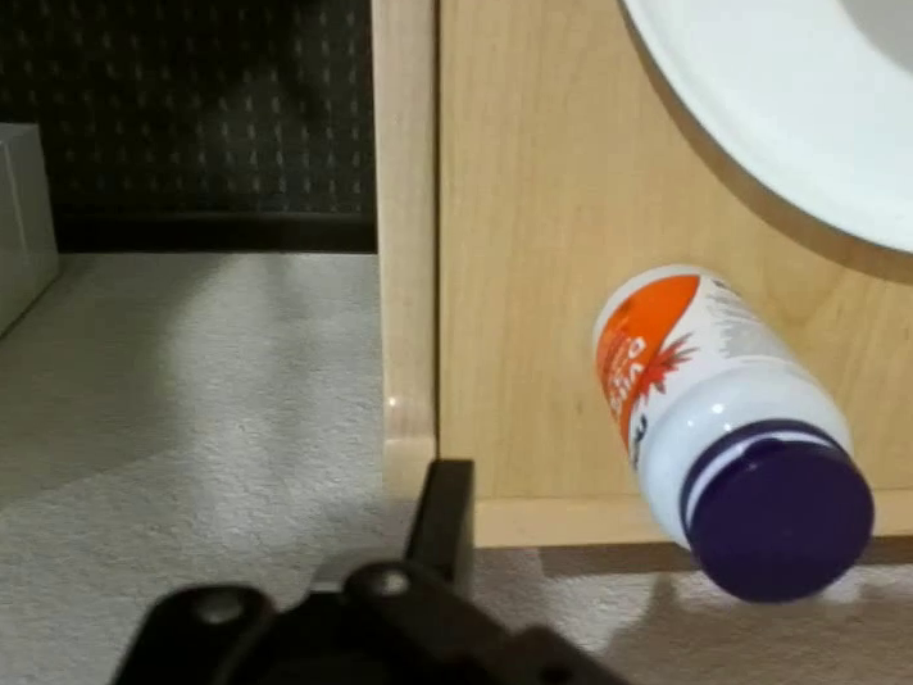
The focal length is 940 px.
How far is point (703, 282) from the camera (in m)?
0.27
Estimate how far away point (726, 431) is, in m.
0.21
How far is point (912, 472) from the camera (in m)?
0.33
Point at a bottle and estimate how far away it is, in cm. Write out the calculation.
Pixel: (728, 420)
Endpoints: (648, 502), (803, 368)
Size in the image = sqrt((803 - 648)^2 + (502 - 368)^2) = 205 px
Real size: about 4.9 cm
Depth = focal length * real size / size in the image = 940 * 4.9 / 205 = 22.5 cm
